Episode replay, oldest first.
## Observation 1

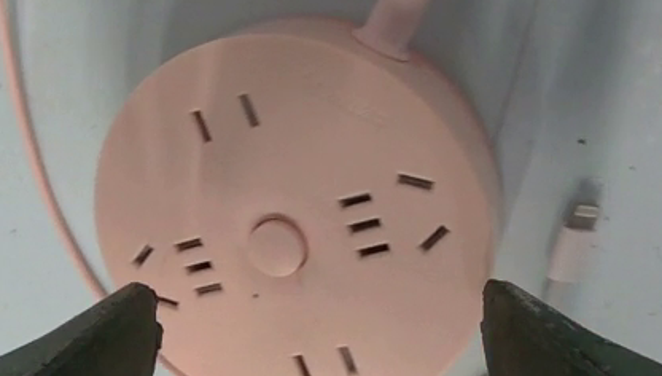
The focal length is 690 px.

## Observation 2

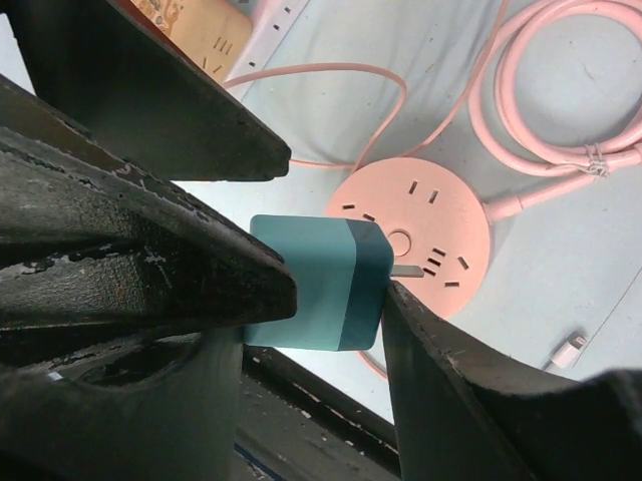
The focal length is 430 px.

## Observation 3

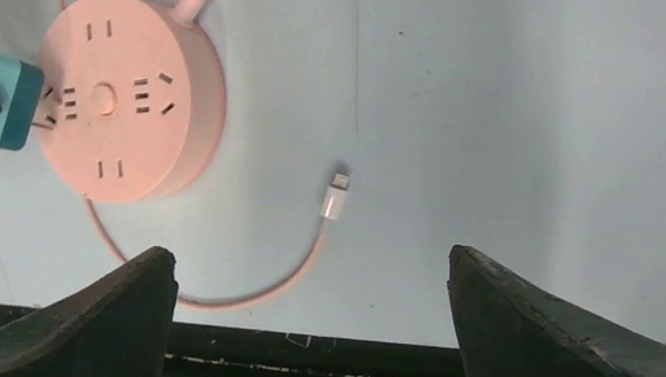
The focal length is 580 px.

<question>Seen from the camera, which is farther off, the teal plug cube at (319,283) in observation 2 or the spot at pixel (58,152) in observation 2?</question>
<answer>The teal plug cube at (319,283) in observation 2</answer>
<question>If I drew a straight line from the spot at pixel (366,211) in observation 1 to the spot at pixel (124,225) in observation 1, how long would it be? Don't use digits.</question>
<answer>Six centimetres</answer>
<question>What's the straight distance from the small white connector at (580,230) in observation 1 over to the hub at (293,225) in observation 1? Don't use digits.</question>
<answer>Seven centimetres</answer>
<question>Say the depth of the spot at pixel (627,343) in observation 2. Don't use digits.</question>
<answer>Twenty-four centimetres</answer>
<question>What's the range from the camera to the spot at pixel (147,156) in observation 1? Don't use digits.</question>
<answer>Seventeen centimetres</answer>
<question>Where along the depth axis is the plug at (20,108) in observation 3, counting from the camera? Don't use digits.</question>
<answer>Twenty-five centimetres</answer>
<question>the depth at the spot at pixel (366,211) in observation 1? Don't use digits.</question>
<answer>Fifteen centimetres</answer>
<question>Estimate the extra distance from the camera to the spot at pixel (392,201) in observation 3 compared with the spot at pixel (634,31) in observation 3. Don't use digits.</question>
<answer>Four centimetres</answer>
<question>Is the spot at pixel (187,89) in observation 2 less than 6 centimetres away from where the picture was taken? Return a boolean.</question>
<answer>False</answer>
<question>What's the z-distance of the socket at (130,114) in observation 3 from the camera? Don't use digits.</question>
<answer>Twenty-seven centimetres</answer>
